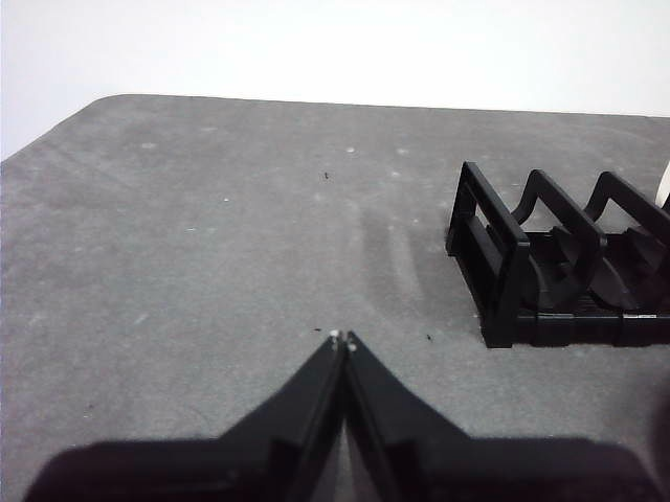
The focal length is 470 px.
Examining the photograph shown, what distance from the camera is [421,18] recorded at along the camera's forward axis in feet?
2.243

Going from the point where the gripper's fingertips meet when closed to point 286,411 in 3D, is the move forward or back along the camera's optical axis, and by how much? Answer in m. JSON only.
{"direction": "back", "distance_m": 0.046}

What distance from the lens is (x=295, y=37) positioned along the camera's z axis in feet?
2.287

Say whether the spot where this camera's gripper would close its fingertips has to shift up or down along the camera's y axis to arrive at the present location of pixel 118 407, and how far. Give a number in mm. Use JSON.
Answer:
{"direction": "down", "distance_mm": 55}

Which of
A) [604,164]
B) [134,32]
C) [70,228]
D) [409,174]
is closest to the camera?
[70,228]

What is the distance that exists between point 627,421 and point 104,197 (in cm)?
44.5

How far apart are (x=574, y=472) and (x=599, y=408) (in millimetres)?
254

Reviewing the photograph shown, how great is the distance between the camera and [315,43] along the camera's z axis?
2.302ft

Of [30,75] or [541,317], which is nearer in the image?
[541,317]

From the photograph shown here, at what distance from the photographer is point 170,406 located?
254 millimetres

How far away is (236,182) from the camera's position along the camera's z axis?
487mm

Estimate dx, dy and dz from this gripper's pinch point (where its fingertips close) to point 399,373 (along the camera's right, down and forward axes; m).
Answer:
(0.034, 0.046, 0.149)

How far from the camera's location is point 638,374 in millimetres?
291

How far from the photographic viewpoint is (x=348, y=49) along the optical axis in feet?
2.316

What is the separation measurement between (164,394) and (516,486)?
24.4 cm

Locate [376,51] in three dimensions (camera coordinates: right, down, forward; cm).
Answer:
(5.0, -29.7, 70.8)

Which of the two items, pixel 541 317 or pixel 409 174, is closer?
pixel 541 317

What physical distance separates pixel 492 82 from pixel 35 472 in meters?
0.728

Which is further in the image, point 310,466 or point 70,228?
point 70,228

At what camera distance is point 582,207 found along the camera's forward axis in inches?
19.08

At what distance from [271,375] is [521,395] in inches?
5.65

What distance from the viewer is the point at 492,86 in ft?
2.408

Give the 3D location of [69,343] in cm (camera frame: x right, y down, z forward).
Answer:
(-16.5, 5.5, 28.8)

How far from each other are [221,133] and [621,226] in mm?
465

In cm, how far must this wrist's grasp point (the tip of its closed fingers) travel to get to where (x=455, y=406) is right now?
15.8

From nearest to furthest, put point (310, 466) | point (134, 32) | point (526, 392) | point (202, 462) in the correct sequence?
point (202, 462), point (310, 466), point (526, 392), point (134, 32)

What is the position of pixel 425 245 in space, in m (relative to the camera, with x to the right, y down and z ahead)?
(0.071, -0.005, 0.406)
